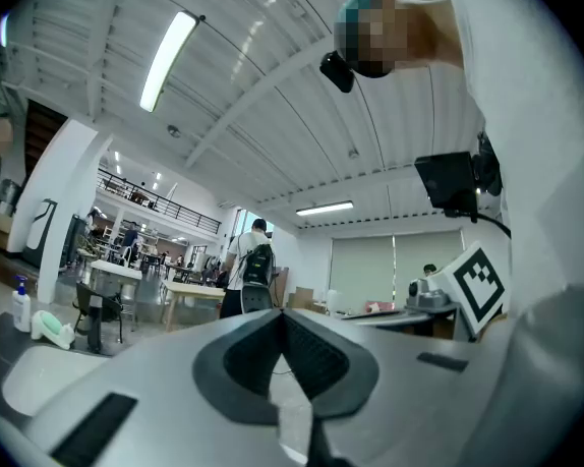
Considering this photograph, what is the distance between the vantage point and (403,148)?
1597 mm

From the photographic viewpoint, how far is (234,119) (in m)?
1.515

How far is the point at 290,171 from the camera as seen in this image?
2.400m

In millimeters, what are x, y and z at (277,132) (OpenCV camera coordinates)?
(-165, -1241, 1694)

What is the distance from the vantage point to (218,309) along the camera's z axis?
2618mm

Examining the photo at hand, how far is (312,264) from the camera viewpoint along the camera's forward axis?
4.305 m

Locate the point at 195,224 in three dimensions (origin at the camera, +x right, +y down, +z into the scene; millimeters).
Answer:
(-3105, -308, 4440)

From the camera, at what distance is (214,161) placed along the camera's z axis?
2.287 m

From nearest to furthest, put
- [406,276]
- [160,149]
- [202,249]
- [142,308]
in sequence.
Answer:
[142,308] → [160,149] → [406,276] → [202,249]

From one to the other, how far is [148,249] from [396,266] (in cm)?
706.2

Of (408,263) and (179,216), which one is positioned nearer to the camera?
(408,263)

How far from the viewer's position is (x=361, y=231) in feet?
12.616

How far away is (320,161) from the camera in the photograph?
2.107 metres

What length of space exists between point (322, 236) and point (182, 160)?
12.490 ft

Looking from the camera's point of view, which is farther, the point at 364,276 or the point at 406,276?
the point at 364,276

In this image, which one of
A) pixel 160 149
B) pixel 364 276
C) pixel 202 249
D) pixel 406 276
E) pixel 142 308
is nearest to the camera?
pixel 142 308

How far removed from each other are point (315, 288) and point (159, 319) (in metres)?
3.588

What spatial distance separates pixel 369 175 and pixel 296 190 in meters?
1.322

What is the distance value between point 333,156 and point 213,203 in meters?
4.337

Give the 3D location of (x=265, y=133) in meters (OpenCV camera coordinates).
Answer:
(-0.321, -1.256, 1.719)

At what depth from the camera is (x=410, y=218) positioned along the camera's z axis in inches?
126.20

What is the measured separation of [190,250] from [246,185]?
141.43 inches

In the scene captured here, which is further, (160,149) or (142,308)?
(160,149)
